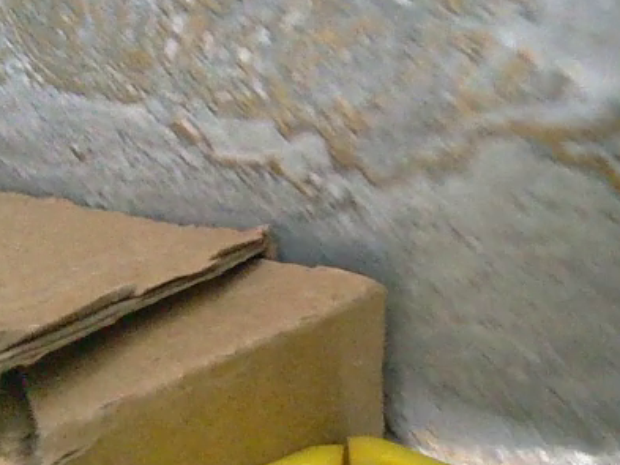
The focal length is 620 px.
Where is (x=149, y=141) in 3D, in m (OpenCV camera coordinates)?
(-0.028, -0.016, 0.108)

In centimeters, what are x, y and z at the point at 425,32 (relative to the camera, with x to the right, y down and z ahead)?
(1.5, -2.5, 7.8)

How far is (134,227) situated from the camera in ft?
0.35

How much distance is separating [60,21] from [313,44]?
50 mm

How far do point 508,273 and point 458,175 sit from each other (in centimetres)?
1.5

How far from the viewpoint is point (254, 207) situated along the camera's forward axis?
0.334 ft

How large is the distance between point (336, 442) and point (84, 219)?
0.06 meters

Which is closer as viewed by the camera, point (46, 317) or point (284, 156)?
point (46, 317)

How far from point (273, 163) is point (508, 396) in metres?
0.05

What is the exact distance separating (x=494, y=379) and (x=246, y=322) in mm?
38

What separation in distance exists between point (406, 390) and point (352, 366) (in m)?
0.01

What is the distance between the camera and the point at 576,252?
78mm

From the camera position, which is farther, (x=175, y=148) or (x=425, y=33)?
(x=175, y=148)

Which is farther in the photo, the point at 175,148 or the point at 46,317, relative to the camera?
the point at 175,148

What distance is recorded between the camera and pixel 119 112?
0.11 meters

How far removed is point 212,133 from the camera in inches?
3.96

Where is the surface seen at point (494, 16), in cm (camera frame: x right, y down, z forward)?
(2.2, -2.6, 7.3)

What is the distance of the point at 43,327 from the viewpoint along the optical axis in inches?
2.89

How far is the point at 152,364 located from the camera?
0.07 m

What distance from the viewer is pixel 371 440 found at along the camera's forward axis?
0.09 m

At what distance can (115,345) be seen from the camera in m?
0.08
